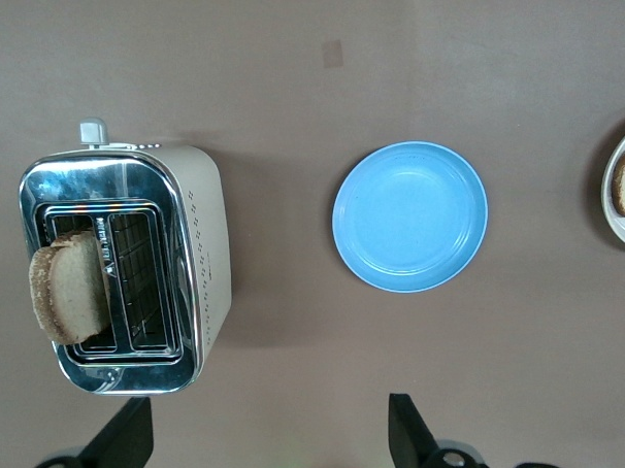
After turning this image 90 degrees to the right, is the blue plate at 410,206 in the top or bottom half?
=> Bottom.
Would turning the camera to the left make the toaster drift toward the edge of the frame?
=> No.
In a 180-degree rotated copy of this photo, is the gripper to the left of the toaster?
=> Yes.
